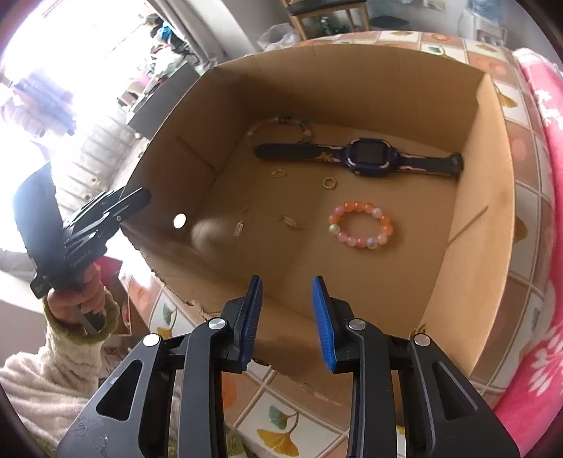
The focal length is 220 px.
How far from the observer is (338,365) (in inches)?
2.61

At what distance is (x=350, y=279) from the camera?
0.687ft

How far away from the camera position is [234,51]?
1.174m

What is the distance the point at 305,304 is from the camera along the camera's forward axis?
0.219 meters

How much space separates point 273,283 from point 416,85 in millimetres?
259

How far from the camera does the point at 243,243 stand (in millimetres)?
272

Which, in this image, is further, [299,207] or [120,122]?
[120,122]

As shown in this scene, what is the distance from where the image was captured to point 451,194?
7.30 inches

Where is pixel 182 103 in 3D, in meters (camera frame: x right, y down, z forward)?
(-0.144, -0.175, 0.229)

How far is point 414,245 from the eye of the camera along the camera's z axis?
19.2 centimetres

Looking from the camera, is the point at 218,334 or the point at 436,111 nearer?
the point at 218,334

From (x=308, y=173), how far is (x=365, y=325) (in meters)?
0.220

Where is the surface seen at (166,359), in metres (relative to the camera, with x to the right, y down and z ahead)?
(-0.047, 0.049, 0.062)

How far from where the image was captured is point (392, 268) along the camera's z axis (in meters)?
0.195

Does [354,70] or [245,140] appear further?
[245,140]

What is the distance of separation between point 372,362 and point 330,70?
0.245m

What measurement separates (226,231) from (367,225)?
183 mm
